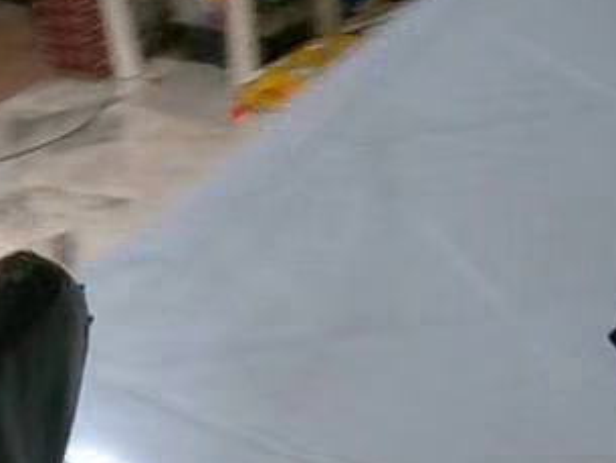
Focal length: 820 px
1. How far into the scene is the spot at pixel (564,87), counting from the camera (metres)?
0.341
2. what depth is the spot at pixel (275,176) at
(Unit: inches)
11.4
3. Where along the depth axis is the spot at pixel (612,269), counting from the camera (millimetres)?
239
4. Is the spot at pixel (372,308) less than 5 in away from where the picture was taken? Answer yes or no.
no
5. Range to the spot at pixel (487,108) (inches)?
12.8
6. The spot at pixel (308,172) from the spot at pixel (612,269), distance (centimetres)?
10.7
